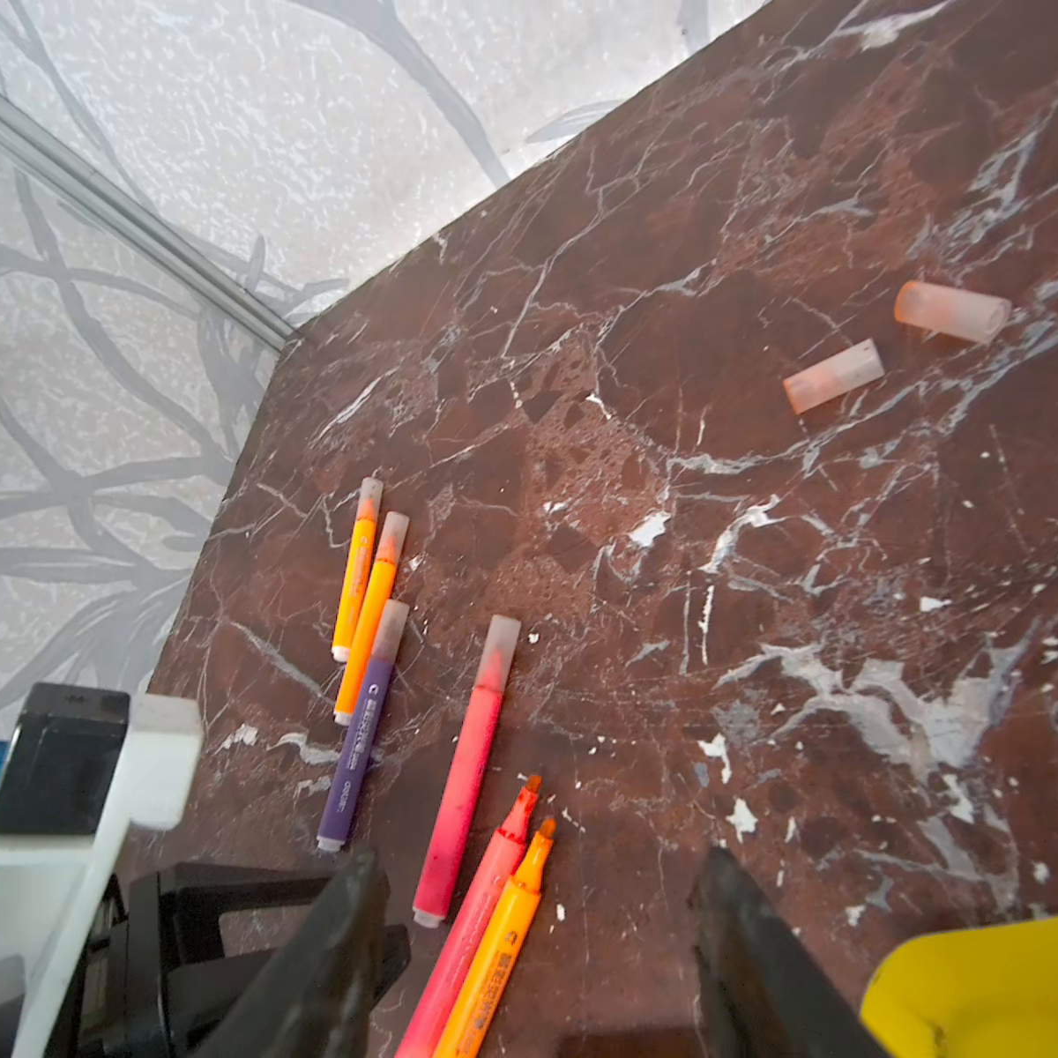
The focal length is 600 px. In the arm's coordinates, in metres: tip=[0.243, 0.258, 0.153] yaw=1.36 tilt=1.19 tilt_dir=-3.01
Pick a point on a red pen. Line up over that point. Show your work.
Red pen: pixel (433, 897)
Where the gripper would land: (813, 917)
Offset right in the picture ≈ -0.156 m
Offset up in the picture ≈ 0.013 m
Picture right, in the arm's axes = (cos(yaw), sin(yaw)) = (cos(1.36), sin(1.36)) = (0.209, 0.978)
Picture up, in the arm's axes = (-sin(yaw), cos(yaw)) = (-0.978, 0.209)
Move = offset right × picture right + offset up × picture up = -0.156 × (0.209, 0.978) + 0.013 × (-0.978, 0.209) = (-0.045, -0.150) m
New position = tip + move = (0.243, 0.258) + (-0.045, -0.150) = (0.198, 0.108) m
Length of the move = √((-0.045)² + (-0.150)²) = 0.157 m
Lined up to begin with (within 0.02 m)? 0.157 ≥ 0.02, so no
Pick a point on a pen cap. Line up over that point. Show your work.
Pen cap: pixel (503, 629)
Where the gripper would land: (813, 917)
Offset right in the picture ≈ -0.120 m
Offset up in the picture ≈ 0.124 m
Picture right, in the arm's axes = (cos(yaw), sin(yaw)) = (cos(1.36), sin(1.36)) = (0.209, 0.978)
Picture up, in the arm's axes = (-sin(yaw), cos(yaw)) = (-0.978, 0.209)
Move = offset right × picture right + offset up × picture up = -0.120 × (0.209, 0.978) + 0.124 × (-0.978, 0.209) = (-0.146, -0.091) m
New position = tip + move = (0.243, 0.258) + (-0.146, -0.091) = (0.097, 0.167) m
Length of the move = √((-0.146)² + (-0.091)²) = 0.172 m
Lined up to begin with (within 0.02 m)? 0.172 ≥ 0.02, so no
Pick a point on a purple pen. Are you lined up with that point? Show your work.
Purple pen: pixel (380, 670)
Where the gripper would land: (813, 917)
Offset right in the picture ≈ -0.213 m
Offset up in the picture ≈ 0.125 m
Picture right, in the arm's axes = (cos(yaw), sin(yaw)) = (cos(1.36), sin(1.36)) = (0.209, 0.978)
Picture up, in the arm's axes = (-sin(yaw), cos(yaw)) = (-0.978, 0.209)
Move = offset right × picture right + offset up × picture up = -0.213 × (0.209, 0.978) + 0.125 × (-0.978, 0.209) = (-0.167, -0.182) m
New position = tip + move = (0.243, 0.258) + (-0.167, -0.182) = (0.076, 0.076) m
Length of the move = √((-0.167)² + (-0.182)²) = 0.247 m
Lined up (within 0.02 m)? 0.247 ≥ 0.02, so no
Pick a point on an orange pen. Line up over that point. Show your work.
Orange pen: pixel (391, 538)
Where the gripper would land: (813, 917)
Offset right in the picture ≈ -0.217 m
Offset up in the picture ≈ 0.214 m
Picture right, in the arm's axes = (cos(yaw), sin(yaw)) = (cos(1.36), sin(1.36)) = (0.209, 0.978)
Picture up, in the arm's axes = (-sin(yaw), cos(yaw)) = (-0.978, 0.209)
Move = offset right × picture right + offset up × picture up = -0.217 × (0.209, 0.978) + 0.214 × (-0.978, 0.209) = (-0.255, -0.168) m
New position = tip + move = (0.243, 0.258) + (-0.255, -0.168) = (-0.012, 0.090) m
Length of the move = √((-0.255)² + (-0.168)²) = 0.305 m
Lined up to begin with (within 0.02 m)? 0.305 ≥ 0.02, so no
